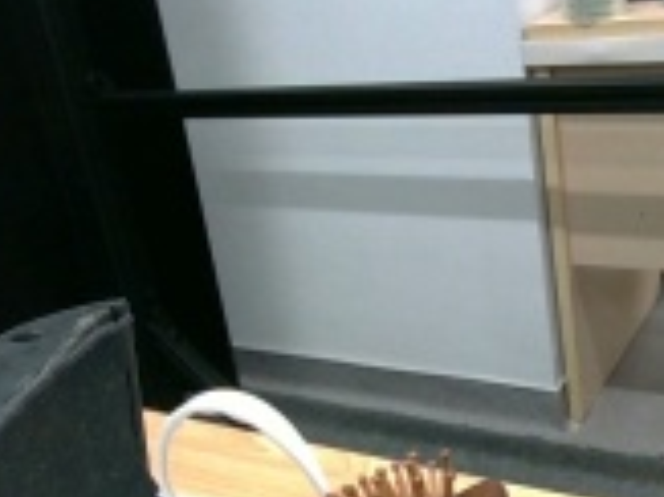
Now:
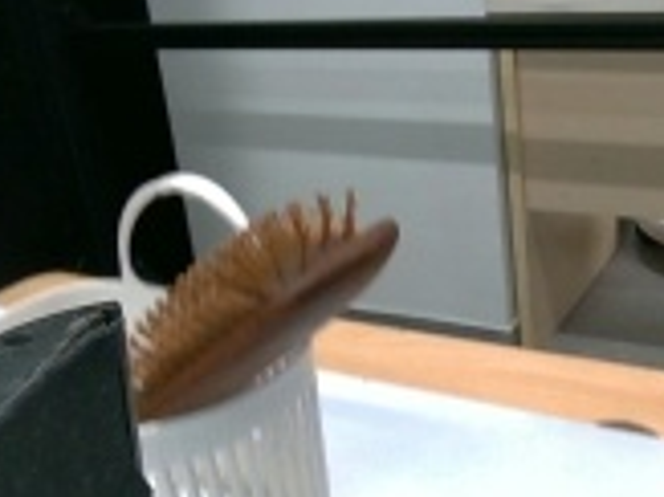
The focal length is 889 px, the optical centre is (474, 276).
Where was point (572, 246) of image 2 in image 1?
[615, 294]
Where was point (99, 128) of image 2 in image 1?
[128, 197]
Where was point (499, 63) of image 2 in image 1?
[538, 117]
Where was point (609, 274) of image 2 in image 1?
[654, 320]
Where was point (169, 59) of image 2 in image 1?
[196, 124]
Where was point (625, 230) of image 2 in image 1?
out of view
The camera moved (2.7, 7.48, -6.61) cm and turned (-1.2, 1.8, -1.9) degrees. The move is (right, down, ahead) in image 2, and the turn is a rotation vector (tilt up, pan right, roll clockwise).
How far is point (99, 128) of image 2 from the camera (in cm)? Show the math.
Same point in image 1: (128, 197)
Lens distortion: small
Corrected for the turn = (128, 197) rotated by (1.2, -1.8, 1.9) degrees = (98, 165)
Shift in y = 165 − 128 = 37 px
Pixels from centre = 165 − 276 = -111 px
Depth = (focal length × move down − pixels from centre × move ahead) ÷ shift = (889 × 7.48 − (-111) × (-6.61)) ÷ 37 = (6649.72 − 733.71) ÷ 37 = 5916.01 ÷ 37 = 159.9 cm
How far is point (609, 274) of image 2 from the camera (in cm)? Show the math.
Same point in image 1: (654, 320)
Lens distortion: small
Corrected for the turn = (654, 320) rotated by (1.2, -1.8, 1.9) degrees = (624, 307)
Shift in y = 307 − 274 = 33 px
Pixels from centre = 307 − 276 = 31 px
Depth = (focal length × move down − pixels from centre × move ahead) ÷ shift = (889 × 7.48 − 31 × (-6.61)) ÷ 33 = (6649.72 − (-204.91)) ÷ 33 = 6854.63 ÷ 33 = 207.7 cm
